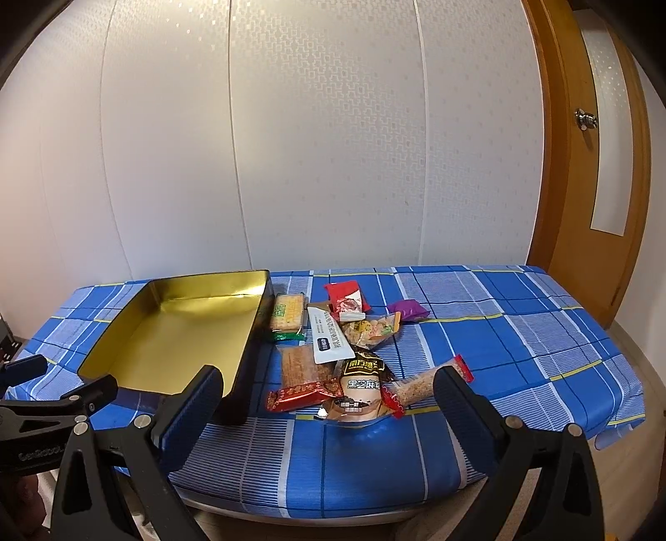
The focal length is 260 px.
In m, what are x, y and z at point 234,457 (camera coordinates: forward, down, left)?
(0.210, 0.173, 0.096)

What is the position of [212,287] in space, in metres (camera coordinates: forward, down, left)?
(0.465, -0.005, 0.226)

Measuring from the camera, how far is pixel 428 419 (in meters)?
0.240

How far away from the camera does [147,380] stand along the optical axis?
0.961 feet

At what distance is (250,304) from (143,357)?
0.218 meters

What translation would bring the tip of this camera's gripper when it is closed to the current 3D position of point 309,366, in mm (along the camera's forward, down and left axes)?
(167, 55, 22)

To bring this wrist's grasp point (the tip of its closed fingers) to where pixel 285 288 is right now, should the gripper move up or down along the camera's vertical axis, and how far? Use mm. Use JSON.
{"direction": "up", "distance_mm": 39}

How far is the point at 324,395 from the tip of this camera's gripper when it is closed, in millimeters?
142

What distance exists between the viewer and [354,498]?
17.4cm

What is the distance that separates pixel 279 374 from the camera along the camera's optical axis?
1.024 ft

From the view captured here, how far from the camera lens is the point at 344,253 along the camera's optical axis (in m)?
0.574

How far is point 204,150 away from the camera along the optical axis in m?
0.442

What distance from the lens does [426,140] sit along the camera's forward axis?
440 mm

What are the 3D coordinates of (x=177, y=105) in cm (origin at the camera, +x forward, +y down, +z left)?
(37.8, -40.2, 32.9)

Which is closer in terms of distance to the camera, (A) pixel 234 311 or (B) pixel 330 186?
(A) pixel 234 311

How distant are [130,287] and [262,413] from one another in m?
0.543

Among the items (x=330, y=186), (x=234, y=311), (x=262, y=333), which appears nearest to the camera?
(x=262, y=333)

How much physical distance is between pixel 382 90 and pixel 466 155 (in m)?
0.232

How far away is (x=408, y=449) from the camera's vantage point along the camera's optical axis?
21.3cm

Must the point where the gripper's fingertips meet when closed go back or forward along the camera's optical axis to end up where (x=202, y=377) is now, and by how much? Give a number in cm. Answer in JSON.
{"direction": "back", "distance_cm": 4.0}

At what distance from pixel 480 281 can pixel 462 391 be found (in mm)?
482

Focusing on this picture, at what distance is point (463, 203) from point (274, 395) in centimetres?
54.8

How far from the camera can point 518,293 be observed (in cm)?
42.9

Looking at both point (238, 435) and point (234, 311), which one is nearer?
point (238, 435)

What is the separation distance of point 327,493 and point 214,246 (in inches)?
21.53

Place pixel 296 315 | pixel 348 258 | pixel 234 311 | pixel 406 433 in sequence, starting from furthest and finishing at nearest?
pixel 348 258, pixel 234 311, pixel 296 315, pixel 406 433
